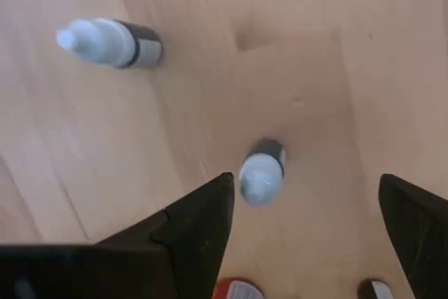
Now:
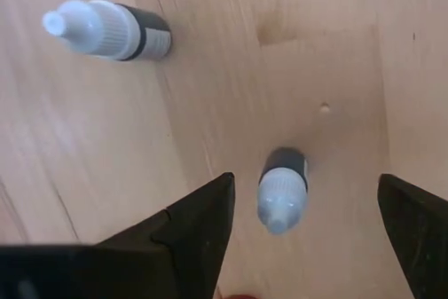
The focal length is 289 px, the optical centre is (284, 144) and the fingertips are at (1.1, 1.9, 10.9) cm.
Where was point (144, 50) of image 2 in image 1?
[138, 58]
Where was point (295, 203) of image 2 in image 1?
[272, 182]
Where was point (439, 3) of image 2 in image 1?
[389, 8]
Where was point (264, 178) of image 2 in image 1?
[245, 163]
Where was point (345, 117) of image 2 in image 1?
[316, 111]
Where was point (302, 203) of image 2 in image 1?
[277, 181]
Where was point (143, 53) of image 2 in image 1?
[138, 61]
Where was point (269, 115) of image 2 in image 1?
[249, 111]
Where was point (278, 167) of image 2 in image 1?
[256, 153]
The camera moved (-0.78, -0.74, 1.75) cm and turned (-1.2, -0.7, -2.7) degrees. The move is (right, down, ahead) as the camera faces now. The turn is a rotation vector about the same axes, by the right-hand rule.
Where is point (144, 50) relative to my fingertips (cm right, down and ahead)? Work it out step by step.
Match in image 1: (138, 58)
Lens distortion: small
With the camera's turn undone = (138, 58) rotated by (1.2, 0.7, 2.7) degrees = (146, 45)
Shift in y = 45 - 50 = -5 px, too small to triangulate
Depth by eye: about 10.0 cm
Right of the camera = (x - centre x) * depth / focal length = (144 - 284) * 10.0 / 289 = -4.8 cm
Down from the camera = (y - centre y) * depth / focal length = (50 - 144) * 10.0 / 289 = -3.3 cm
From the fingertips = (right, down, depth) - fingertips = (-4.8, -3.3, 10.0) - (1.1, 1.9, 10.9) = (-5.9, -5.2, -0.9) cm
Between the fingers? no
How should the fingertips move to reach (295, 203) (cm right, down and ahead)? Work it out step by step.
Match in image 1: (272, 182)
Lens distortion: small
With the camera's turn undone = (272, 182) rotated by (1.2, 0.7, 2.7) degrees = (274, 175)
Shift in y = 175 - 203 = -28 px
Pixels from centre = 175 - 144 = 31 px
Depth = (focal length * move down - pixels from centre * move ahead) / shift = (289 * (-0.74) - 31 * 1.75) / (-28) = (-213.86 - 54.25) / (-28) = -268.11 / (-28) = 9.6 cm
Right of the camera = (x - centre x) * depth / focal length = (295 - 284) * 9.6 / 289 = 0.4 cm
Down from the camera = (y - centre y) * depth / focal length = (203 - 144) * 9.6 / 289 = 2.0 cm
From the fingertips = (right, down, depth) - fingertips = (0.4, 2.0, 9.6) - (1.1, 1.9, 10.9) = (-0.7, 0.1, -1.3) cm
Between the fingers? yes
